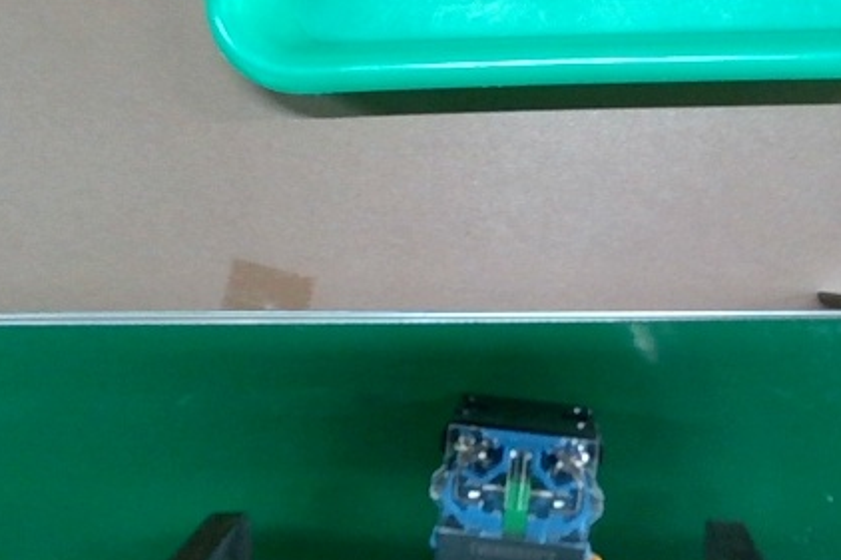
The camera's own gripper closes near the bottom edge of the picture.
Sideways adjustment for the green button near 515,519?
Right 0.7 centimeters.
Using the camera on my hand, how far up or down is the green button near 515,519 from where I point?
Up 1.3 centimeters.
